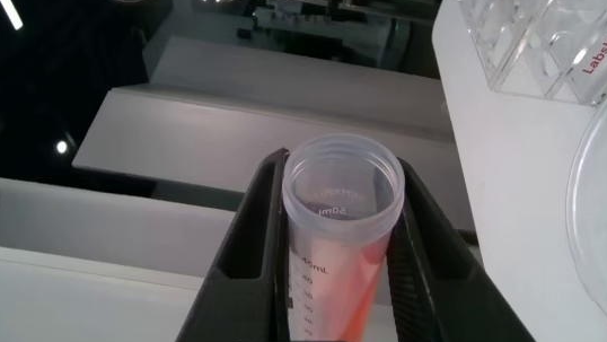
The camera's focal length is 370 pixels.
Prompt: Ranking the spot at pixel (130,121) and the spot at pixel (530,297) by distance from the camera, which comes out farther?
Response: The spot at pixel (130,121) is deeper.

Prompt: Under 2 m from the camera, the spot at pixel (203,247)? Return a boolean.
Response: True

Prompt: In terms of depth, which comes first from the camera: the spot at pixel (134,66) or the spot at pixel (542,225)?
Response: It looks like the spot at pixel (542,225) is nearer.

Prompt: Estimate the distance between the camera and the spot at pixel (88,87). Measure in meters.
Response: 2.97 m.

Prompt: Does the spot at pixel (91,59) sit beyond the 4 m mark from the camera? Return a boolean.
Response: False

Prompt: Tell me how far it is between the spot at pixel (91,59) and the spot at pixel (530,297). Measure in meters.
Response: My estimate is 3.50 m.

